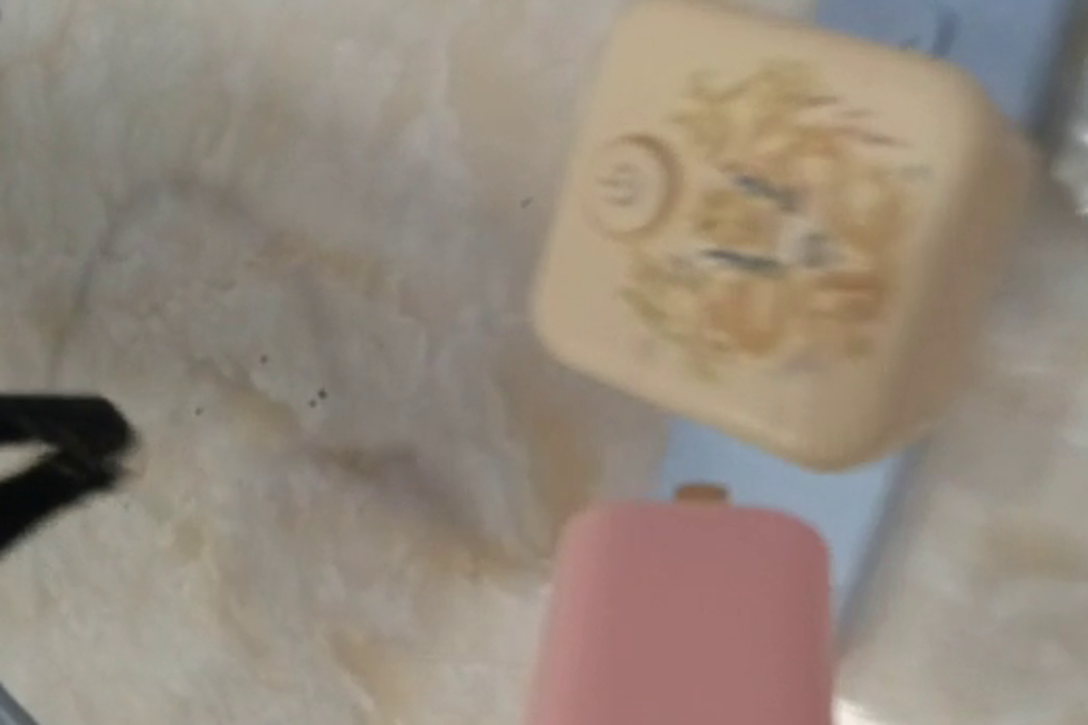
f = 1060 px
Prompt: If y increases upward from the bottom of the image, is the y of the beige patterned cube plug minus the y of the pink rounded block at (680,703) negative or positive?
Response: positive

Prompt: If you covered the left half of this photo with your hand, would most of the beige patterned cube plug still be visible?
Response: yes

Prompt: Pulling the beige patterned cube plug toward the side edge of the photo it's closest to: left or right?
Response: right

